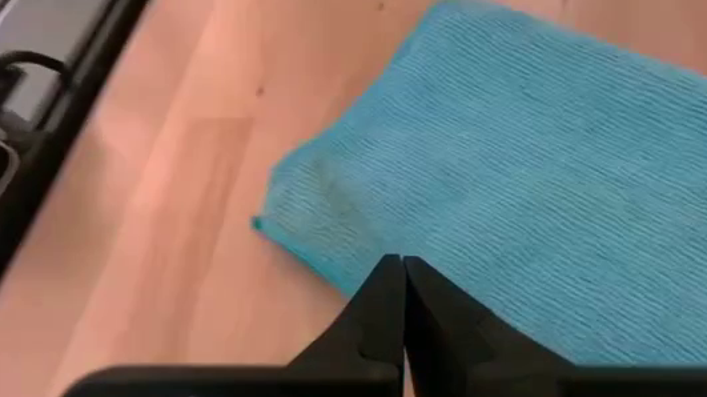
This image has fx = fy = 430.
Which is the more faraway one, the surface at (400,75) or the surface at (392,221)?
The surface at (400,75).
Estimate how far from the lens the surface at (473,287) is.
14.8 centimetres.
Looking at this photo, would you say the surface at (135,279) is nearer to the camera than the surface at (424,284)?
No.
What's the camera depth reading for the surface at (654,297)?
13.6 centimetres.
Distance, the surface at (329,320) to the surface at (400,75)?
11.2 centimetres.
Find the distance between the surface at (329,320) and the camera.
15.2 centimetres.
